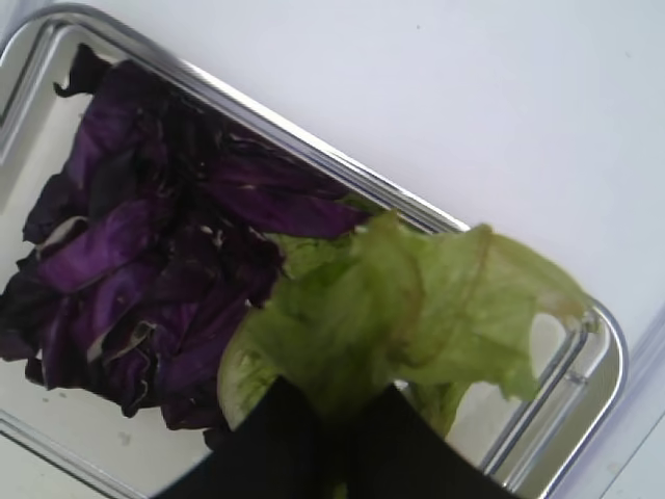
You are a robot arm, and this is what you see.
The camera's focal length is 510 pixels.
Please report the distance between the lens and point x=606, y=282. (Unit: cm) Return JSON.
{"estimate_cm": 20.4}
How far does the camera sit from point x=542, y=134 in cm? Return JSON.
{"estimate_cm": 19.7}
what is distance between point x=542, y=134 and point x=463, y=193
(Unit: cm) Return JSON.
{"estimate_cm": 3.7}
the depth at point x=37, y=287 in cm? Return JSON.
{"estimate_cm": 20.0}
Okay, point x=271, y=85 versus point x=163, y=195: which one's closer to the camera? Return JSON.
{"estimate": "point x=163, y=195"}
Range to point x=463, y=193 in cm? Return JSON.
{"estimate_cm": 20.2}
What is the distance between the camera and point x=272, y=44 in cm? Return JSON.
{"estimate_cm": 19.8}
